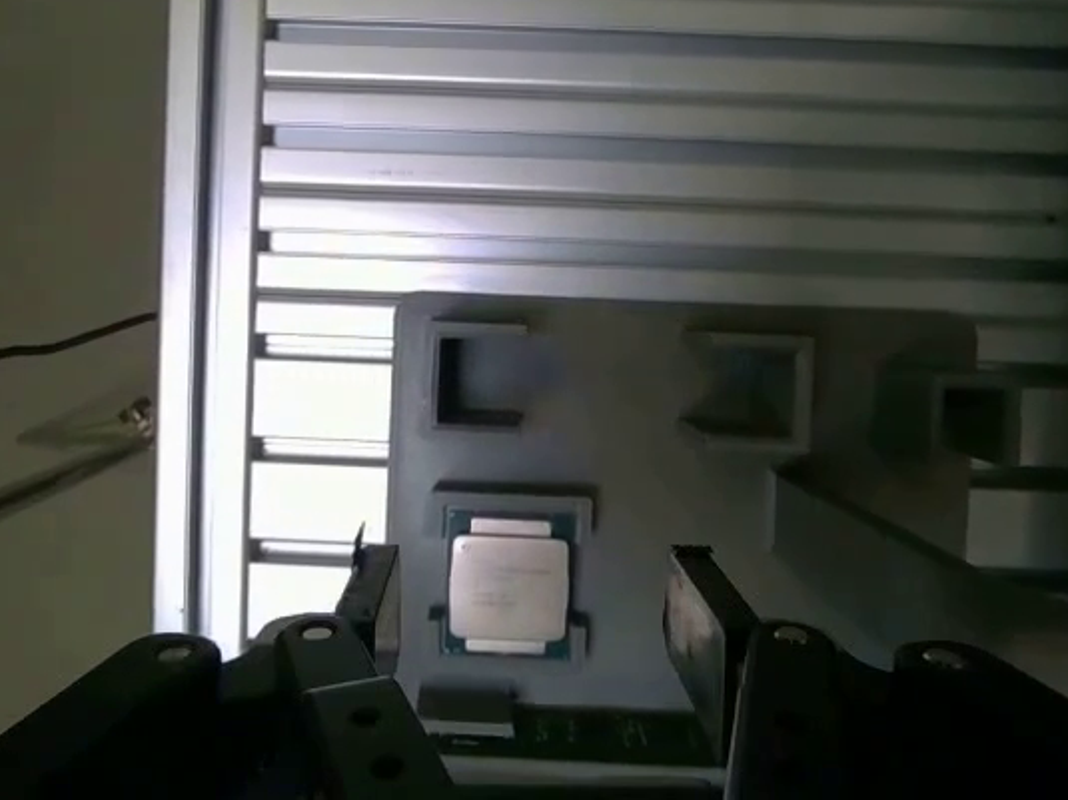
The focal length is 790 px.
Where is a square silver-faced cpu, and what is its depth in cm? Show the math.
Pixel: (508, 581)
Endpoints: (449, 592), (567, 596)
Span in pixels = sqrt((567 - 449)^2 + (596 - 592)^2) = 118 px
Physical span ≈ 4.2 cm
Distance = focal length * physical span / span in pixels = 790 * 4.2 / 118 = 28.1 cm
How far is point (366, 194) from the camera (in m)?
0.30
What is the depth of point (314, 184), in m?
0.30
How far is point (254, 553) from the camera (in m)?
0.31
